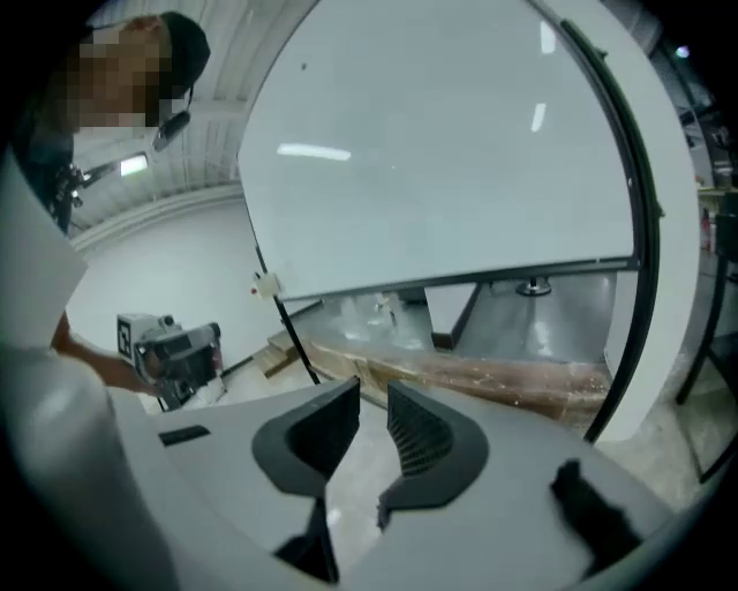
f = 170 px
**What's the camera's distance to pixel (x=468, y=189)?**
173 mm.

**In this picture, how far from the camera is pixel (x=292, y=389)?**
1400 mm.

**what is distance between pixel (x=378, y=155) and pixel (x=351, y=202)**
100 mm.

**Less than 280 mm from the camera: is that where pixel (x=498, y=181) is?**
Yes.

